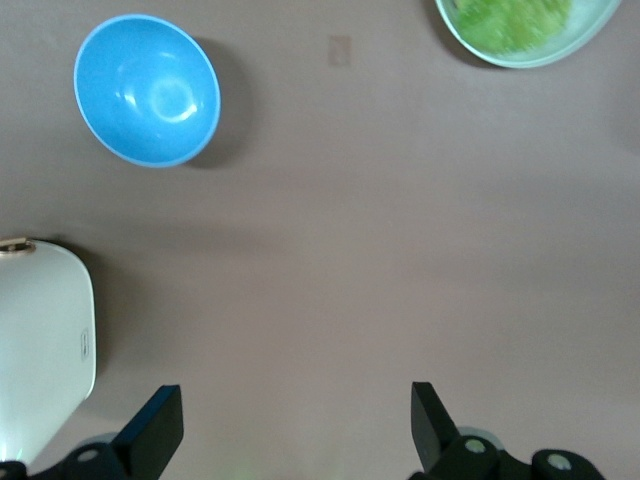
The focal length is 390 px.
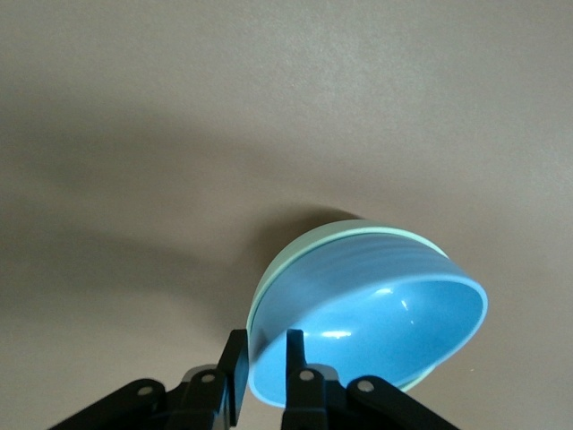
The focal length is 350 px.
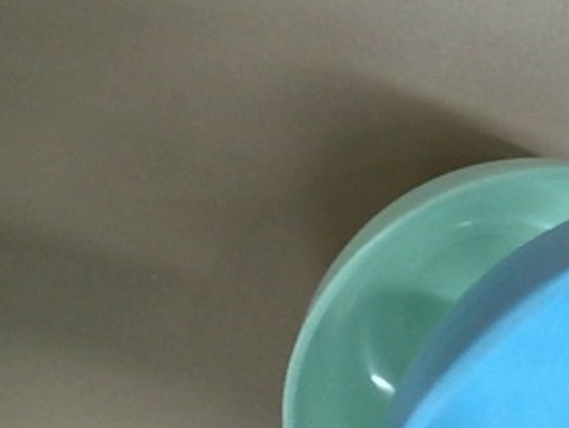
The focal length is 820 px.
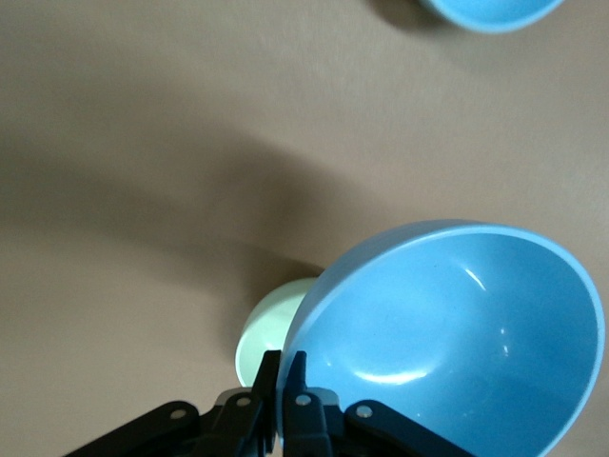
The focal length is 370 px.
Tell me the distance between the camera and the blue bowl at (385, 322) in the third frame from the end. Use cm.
around 24.4 centimetres
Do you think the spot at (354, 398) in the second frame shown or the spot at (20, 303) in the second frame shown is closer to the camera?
the spot at (354, 398) in the second frame shown
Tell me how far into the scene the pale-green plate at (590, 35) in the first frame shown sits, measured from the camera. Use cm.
around 38.6 centimetres
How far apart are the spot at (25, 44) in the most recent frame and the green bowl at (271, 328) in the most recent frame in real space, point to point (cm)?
around 25.5 centimetres
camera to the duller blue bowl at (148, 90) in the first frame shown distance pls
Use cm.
around 40.4 centimetres
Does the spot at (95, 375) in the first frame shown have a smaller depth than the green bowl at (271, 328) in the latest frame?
no
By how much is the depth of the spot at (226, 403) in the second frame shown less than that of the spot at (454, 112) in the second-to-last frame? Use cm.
12.7 centimetres
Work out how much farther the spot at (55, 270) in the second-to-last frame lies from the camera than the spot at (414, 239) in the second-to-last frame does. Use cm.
around 3.5 centimetres
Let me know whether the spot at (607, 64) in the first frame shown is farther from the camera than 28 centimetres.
yes
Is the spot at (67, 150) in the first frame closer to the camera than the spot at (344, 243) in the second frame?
no
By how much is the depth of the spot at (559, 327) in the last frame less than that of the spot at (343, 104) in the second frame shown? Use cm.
6.7 centimetres
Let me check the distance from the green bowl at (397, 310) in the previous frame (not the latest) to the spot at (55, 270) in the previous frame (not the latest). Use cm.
around 10.3 centimetres
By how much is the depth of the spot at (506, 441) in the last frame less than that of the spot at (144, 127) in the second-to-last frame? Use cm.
8.2 centimetres
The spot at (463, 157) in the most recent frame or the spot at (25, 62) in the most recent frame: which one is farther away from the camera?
the spot at (463, 157) in the most recent frame
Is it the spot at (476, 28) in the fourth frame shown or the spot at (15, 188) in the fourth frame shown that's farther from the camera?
the spot at (15, 188) in the fourth frame shown
